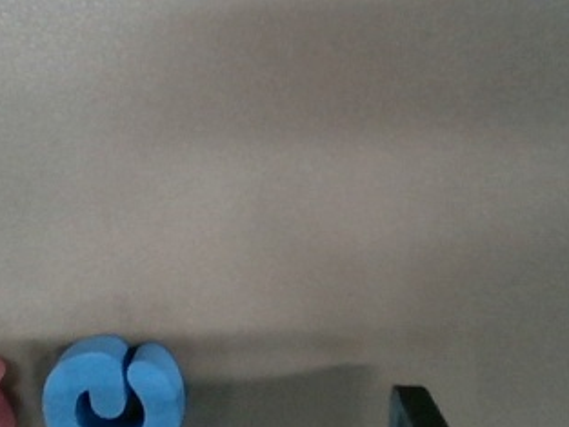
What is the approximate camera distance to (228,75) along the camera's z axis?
14.4 centimetres

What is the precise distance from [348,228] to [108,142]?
0.054m

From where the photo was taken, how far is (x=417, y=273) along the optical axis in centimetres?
15.6

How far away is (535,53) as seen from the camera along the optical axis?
0.464 feet

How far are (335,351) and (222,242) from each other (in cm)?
3.5

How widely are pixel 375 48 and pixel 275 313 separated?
0.062 metres

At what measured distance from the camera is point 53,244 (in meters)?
0.155

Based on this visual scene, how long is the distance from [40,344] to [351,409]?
7.3 centimetres

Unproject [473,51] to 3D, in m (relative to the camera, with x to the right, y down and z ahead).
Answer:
(0.037, -0.032, 0.141)

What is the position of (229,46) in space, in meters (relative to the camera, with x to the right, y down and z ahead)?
(-0.011, -0.034, 0.142)

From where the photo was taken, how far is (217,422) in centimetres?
16.8

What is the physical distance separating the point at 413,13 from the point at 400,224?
4.4 cm

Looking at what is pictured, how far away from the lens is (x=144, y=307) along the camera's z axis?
160mm

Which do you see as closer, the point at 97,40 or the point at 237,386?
the point at 97,40

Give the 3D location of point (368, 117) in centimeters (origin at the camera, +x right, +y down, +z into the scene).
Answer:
(1.7, -2.0, 14.6)

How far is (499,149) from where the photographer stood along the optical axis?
0.483 ft

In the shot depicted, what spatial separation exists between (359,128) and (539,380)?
0.227ft

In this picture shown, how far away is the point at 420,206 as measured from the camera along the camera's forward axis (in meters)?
0.151

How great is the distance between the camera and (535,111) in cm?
14.5
